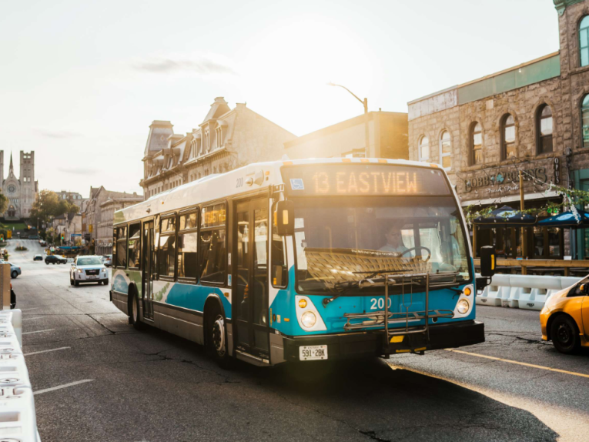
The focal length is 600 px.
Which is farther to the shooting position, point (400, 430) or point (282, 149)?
point (282, 149)

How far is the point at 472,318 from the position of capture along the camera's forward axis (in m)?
7.41

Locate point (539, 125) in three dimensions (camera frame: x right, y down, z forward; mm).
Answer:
(11211, -4354, 27392)

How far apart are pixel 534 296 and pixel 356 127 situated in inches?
863

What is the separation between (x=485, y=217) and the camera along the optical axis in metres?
21.6

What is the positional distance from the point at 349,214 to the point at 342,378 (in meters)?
2.23

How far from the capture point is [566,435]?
5.25 metres

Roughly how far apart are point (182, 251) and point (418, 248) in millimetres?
4533

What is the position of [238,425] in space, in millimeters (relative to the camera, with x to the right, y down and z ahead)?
(-542, 1972, 5828)

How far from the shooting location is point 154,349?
10.6m

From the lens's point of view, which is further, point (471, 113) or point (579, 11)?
point (471, 113)

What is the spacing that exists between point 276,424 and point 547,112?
25.1 metres

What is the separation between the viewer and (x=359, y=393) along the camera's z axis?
22.9 feet

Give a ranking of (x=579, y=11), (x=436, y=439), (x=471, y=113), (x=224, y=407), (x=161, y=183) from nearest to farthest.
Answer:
(x=436, y=439), (x=224, y=407), (x=579, y=11), (x=471, y=113), (x=161, y=183)

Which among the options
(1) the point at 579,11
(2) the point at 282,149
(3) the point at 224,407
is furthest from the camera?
(2) the point at 282,149

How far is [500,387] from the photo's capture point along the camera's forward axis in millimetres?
7047

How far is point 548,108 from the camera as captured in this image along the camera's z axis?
26965 mm

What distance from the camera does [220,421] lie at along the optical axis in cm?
598

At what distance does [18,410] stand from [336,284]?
4.52 meters

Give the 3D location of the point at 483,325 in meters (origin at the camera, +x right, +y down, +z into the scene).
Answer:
(2.32, 1.28, 7.38)

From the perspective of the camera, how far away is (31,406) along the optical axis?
2518mm

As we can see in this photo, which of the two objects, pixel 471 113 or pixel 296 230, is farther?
pixel 471 113

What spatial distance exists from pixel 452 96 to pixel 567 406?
27.2 m
